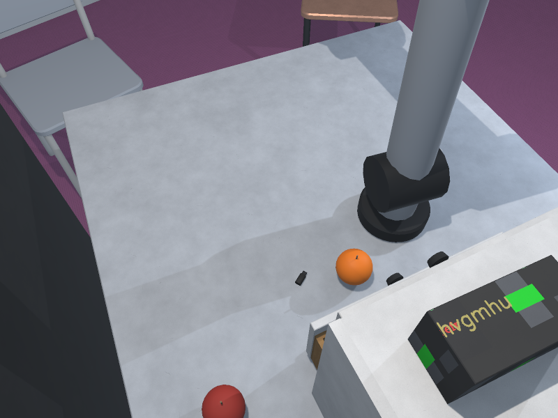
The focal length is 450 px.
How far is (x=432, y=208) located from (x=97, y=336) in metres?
0.827

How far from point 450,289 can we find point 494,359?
117 mm

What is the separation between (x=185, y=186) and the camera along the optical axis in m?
0.908

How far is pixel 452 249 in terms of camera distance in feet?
2.696

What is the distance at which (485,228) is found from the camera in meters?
0.848

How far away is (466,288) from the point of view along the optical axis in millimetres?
462

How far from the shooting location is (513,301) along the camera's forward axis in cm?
37.8

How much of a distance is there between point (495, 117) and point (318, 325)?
2.330ft

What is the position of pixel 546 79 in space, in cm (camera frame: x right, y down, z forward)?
(146.3, -70.8, 244.8)

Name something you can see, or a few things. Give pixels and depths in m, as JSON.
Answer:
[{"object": "box", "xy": [489, 329], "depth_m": 0.364}]

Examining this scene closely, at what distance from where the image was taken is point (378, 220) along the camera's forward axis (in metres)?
0.817

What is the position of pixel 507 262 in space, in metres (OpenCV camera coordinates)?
(0.245, 0.057, 0.480)

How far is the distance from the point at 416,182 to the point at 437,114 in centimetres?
13.7

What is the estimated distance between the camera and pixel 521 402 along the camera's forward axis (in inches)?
15.71

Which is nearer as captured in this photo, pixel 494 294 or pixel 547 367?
pixel 494 294

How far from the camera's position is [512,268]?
475 mm

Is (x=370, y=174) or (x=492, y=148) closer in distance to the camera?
(x=370, y=174)

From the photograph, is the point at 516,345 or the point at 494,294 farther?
the point at 494,294
